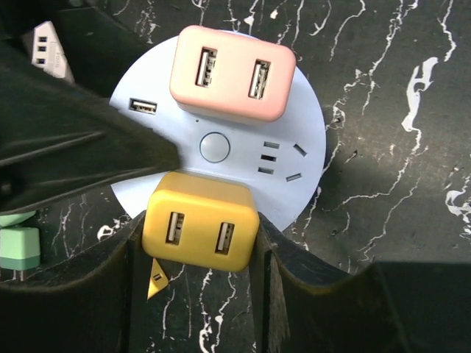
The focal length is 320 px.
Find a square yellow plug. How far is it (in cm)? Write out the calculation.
Position in the image: (201, 220)
Opposite edges: (147, 210), (256, 232)
Size in the image = sqrt((256 - 147)^2 + (232 - 210)^2) = 111 px
Real size: about 4.0 cm
Depth = focal length * real size / size in the image = 320 * 4.0 / 111 = 11.5 cm
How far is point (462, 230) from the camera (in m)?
0.216
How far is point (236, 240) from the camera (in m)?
0.116
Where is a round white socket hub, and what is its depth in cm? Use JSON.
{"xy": [266, 156], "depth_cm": 14.9}
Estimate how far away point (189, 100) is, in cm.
10.3
